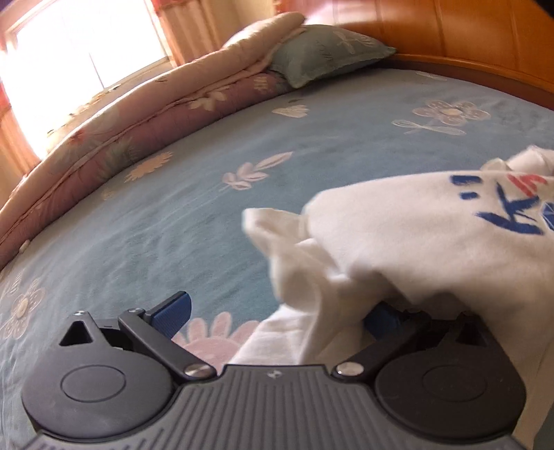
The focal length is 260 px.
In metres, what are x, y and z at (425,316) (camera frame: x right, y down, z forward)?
(0.059, 0.032, 0.085)

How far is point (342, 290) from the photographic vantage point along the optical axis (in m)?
0.11

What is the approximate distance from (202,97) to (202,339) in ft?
2.54

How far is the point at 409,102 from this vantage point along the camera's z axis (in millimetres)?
455

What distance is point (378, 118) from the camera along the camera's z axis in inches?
16.46

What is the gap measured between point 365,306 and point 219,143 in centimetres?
52.1

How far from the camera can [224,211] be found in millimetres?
330

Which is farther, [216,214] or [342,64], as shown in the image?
[342,64]

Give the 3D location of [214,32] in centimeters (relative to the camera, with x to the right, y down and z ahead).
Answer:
(-52.5, -176.5, 170.8)

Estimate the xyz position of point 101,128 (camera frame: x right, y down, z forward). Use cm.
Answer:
(-54.1, -32.9, 62.7)

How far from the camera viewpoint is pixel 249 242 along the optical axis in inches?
10.70

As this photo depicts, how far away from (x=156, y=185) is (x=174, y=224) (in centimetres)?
19.5

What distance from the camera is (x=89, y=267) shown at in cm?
33.2

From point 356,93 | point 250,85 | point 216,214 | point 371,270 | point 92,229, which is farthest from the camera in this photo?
point 250,85

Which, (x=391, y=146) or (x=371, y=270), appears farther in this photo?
(x=391, y=146)

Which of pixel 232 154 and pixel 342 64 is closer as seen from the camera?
pixel 232 154

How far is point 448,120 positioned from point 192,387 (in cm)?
50.9

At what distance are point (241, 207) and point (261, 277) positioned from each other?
123mm

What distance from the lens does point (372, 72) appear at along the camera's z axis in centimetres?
72.7

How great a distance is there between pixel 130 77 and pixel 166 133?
1753mm

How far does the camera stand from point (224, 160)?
457 millimetres

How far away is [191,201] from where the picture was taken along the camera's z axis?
15.01 inches

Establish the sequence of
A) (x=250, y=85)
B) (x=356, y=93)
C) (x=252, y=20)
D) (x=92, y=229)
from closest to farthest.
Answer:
1. (x=92, y=229)
2. (x=356, y=93)
3. (x=250, y=85)
4. (x=252, y=20)
